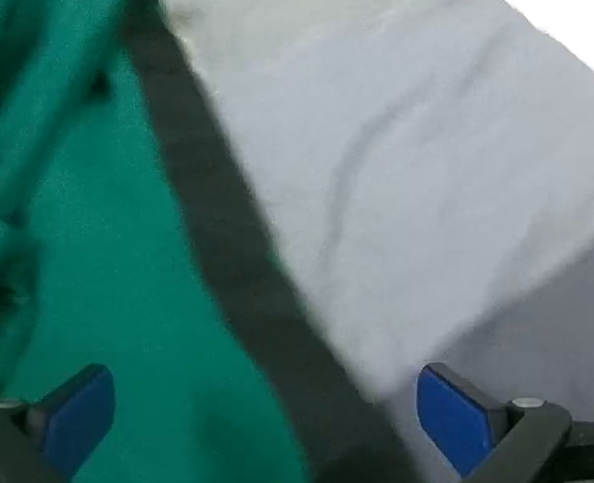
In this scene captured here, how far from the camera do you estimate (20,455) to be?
2.84 inches

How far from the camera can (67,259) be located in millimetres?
255

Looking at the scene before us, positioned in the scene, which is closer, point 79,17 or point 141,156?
point 141,156

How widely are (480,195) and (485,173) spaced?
0.011 m

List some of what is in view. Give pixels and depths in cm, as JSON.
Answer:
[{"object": "grey bedspread", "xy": [536, 187], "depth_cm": 20.0}]

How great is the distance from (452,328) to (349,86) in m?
0.137

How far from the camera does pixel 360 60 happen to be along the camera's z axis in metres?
0.279

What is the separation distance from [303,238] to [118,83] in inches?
5.74

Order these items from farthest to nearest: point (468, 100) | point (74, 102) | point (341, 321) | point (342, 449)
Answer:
1. point (74, 102)
2. point (468, 100)
3. point (341, 321)
4. point (342, 449)

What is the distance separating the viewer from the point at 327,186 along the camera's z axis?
241 mm

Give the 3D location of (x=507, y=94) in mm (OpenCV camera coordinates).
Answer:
(90, -62, 232)

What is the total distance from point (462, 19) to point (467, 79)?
4.6 centimetres

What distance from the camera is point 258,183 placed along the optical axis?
252 millimetres

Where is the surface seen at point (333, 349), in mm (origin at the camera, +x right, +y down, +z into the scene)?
(13, 36, 196)

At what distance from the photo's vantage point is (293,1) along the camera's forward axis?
0.327 m

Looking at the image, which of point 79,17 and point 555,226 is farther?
point 79,17

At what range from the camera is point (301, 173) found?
0.823 ft

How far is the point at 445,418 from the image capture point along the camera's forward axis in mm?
114
